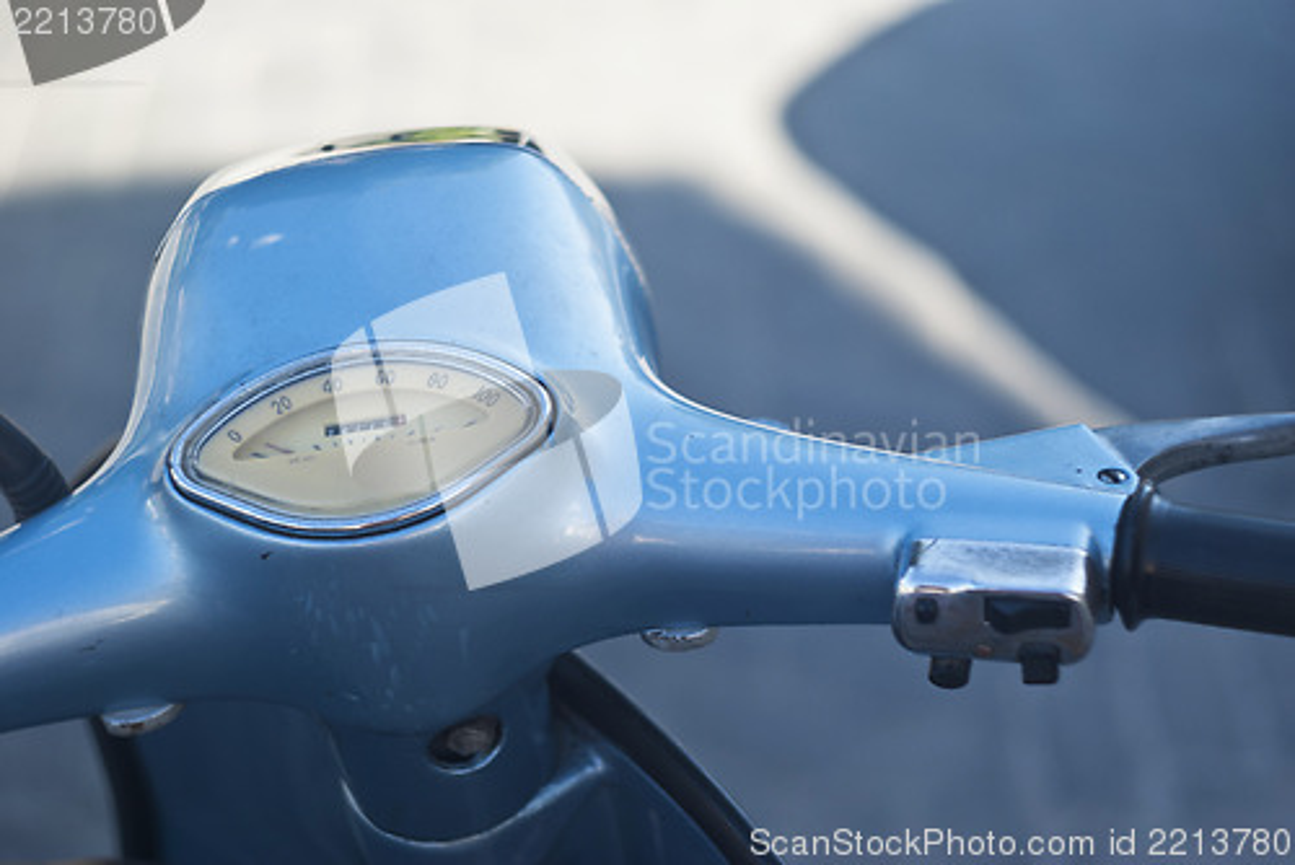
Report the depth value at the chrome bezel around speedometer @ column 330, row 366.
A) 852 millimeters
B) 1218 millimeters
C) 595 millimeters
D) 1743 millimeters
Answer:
A)
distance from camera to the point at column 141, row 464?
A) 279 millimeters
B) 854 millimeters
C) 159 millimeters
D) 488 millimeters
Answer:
B)
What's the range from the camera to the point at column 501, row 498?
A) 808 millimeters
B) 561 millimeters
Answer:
A)
